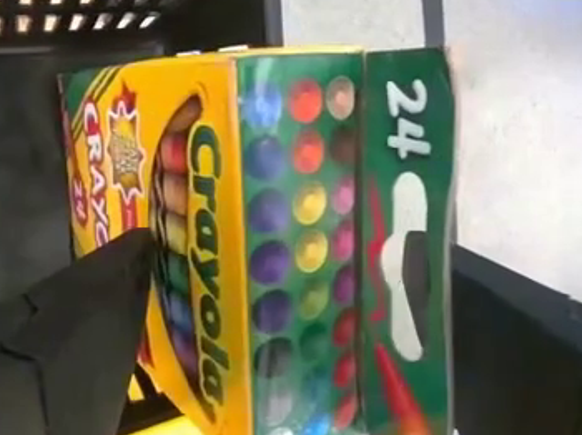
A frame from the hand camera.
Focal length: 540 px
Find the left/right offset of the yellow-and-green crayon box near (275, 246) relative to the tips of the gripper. Left 0.4cm.
